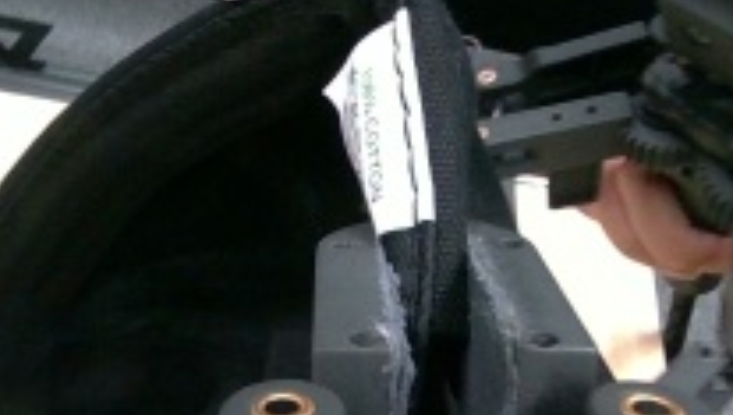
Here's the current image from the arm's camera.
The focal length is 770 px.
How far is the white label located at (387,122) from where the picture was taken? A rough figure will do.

It's roughly 0.11 meters from the lens.

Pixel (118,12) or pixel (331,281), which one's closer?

Pixel (331,281), by the look of it.

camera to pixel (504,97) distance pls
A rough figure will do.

0.24 meters.

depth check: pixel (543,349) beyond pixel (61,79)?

No

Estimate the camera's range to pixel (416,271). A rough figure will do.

It's roughly 0.10 meters from the lens.

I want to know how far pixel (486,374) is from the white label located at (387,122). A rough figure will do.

0.04 meters or so.

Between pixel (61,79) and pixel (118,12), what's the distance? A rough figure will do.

About 0.25 meters.

